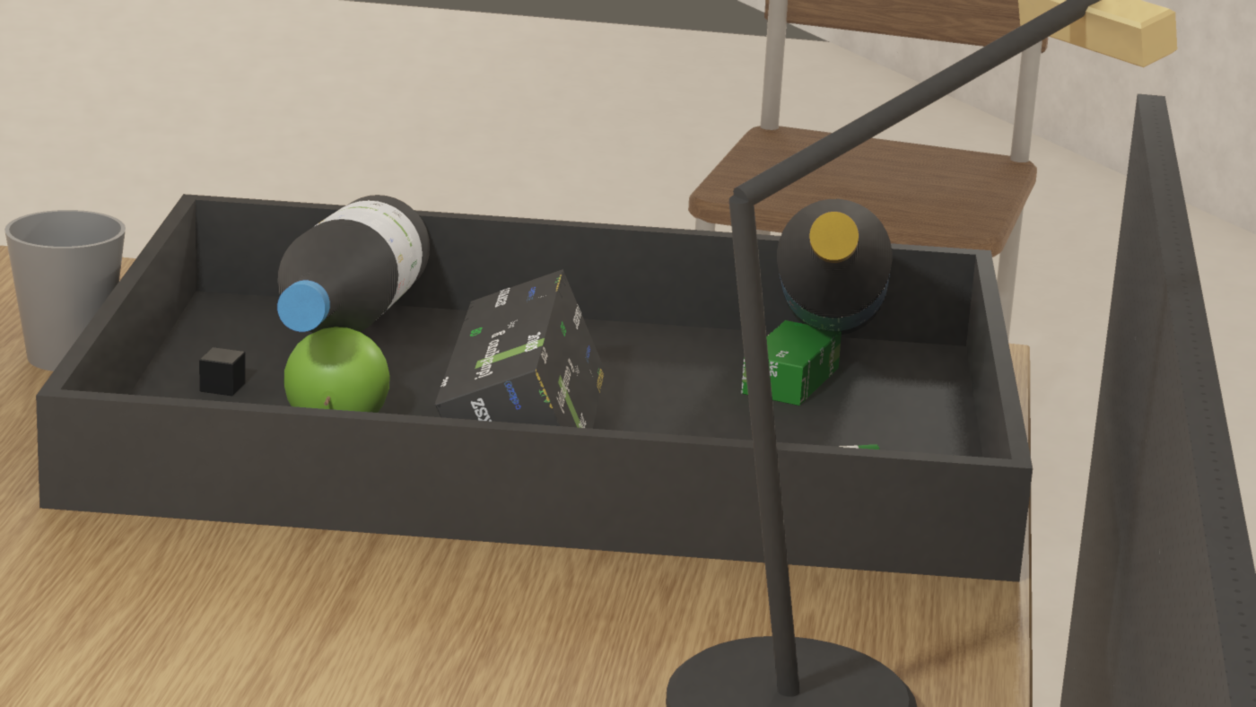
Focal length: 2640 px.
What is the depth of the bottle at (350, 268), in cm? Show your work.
Actual size ≈ 7.3 cm
Edges: (311, 228), (388, 307)
Size in the image = √((388 − 311)² + (307 − 228)²) = 110 px
Distance from the camera = focal length × actual size ÷ size in the image = 2640 × 7.3 ÷ 110 = 175.2 cm
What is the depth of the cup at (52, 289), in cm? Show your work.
Actual size ≈ 7.0 cm
Edges: (16, 296), (118, 278)
Size in the image = √((118 − 16)² + (296 − 278)²) = 104 px
Distance from the camera = focal length × actual size ÷ size in the image = 2640 × 7.0 ÷ 104 = 177.7 cm
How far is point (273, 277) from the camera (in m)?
1.972
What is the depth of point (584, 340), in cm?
176.7
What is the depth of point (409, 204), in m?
5.018
